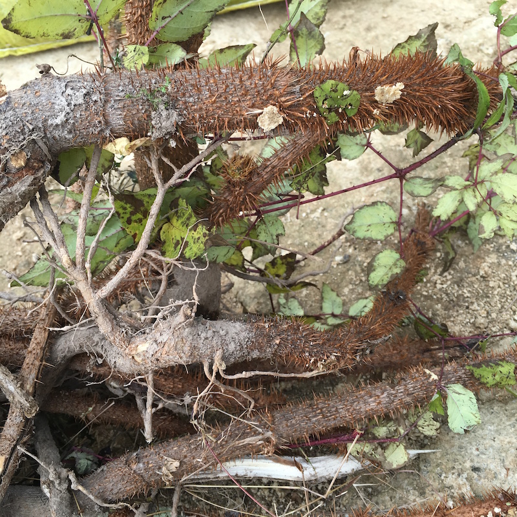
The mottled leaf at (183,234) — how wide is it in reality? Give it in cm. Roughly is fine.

Approx. 3 centimeters.

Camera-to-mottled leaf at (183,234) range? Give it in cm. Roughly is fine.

Approx. 53 centimeters.

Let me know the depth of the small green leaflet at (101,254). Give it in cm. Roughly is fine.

Approx. 54 centimeters.

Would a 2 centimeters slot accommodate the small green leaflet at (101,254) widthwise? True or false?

False.

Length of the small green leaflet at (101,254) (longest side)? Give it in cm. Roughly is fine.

Approx. 9 centimeters.

